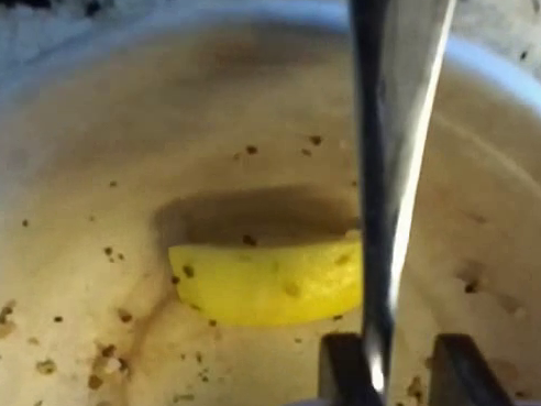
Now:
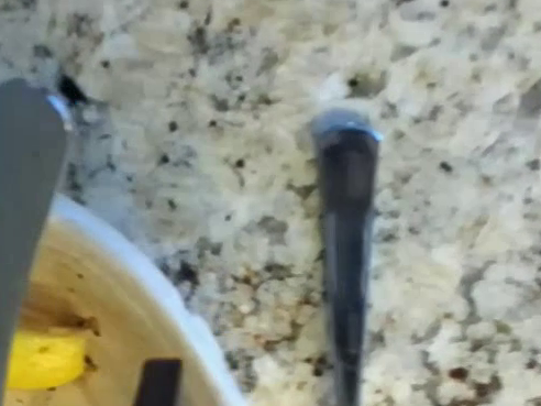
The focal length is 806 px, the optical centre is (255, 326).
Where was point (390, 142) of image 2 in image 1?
out of view
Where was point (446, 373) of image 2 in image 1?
out of view
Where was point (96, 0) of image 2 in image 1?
out of view
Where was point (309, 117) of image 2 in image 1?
out of view
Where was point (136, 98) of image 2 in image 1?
out of view
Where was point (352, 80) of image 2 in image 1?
out of view
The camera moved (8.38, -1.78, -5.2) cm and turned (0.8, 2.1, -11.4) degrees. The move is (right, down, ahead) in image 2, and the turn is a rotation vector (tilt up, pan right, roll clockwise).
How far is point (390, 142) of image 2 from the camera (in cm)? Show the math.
In image 1: out of view, so can't triangulate
Depth by eye: about 25.6 cm
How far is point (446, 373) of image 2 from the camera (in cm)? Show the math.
In image 1: out of view, so can't triangulate
Depth by eye: about 27.2 cm
